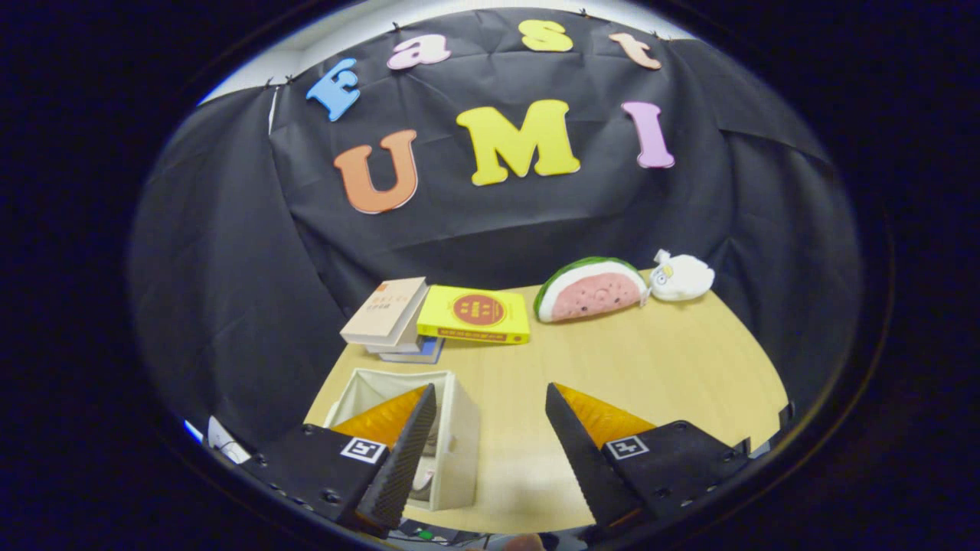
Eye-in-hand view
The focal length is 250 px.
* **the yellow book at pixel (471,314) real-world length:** 26.7 cm
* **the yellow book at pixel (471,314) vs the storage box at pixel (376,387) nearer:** The storage box
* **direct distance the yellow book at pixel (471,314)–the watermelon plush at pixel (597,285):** 32.1 cm
